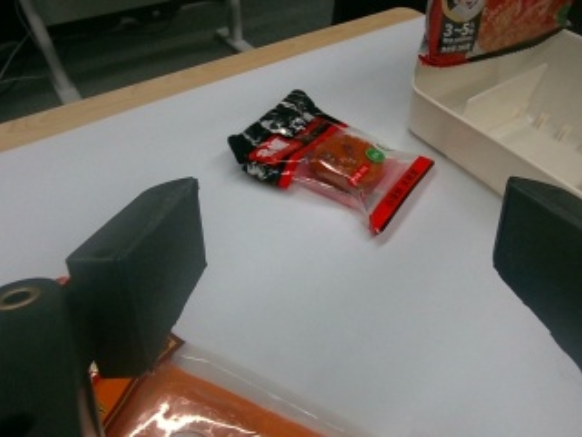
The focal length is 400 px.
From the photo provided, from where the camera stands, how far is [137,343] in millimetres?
75

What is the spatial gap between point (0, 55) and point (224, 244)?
2.006 meters

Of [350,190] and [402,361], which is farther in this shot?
[350,190]

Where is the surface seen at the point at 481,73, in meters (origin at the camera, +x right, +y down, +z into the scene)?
(0.202, -0.154, 0.401)

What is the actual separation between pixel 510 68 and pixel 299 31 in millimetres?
1820

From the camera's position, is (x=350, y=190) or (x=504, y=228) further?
(x=350, y=190)

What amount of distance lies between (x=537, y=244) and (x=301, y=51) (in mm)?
499

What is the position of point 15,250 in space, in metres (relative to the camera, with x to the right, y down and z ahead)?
(-0.189, 0.022, 0.288)

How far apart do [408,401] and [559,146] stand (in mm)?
308

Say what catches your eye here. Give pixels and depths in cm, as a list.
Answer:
- tray [459, 128]: 32.1 cm
- snack packet [331, 159]: 32.3 cm

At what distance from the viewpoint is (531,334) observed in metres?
0.244

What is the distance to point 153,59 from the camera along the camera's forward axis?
1.821 meters

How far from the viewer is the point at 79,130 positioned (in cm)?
38.0

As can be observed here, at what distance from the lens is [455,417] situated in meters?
0.211

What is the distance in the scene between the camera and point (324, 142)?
343 millimetres

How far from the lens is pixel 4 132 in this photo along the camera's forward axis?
404 mm

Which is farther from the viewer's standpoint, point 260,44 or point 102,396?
point 260,44

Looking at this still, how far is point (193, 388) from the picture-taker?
214 mm
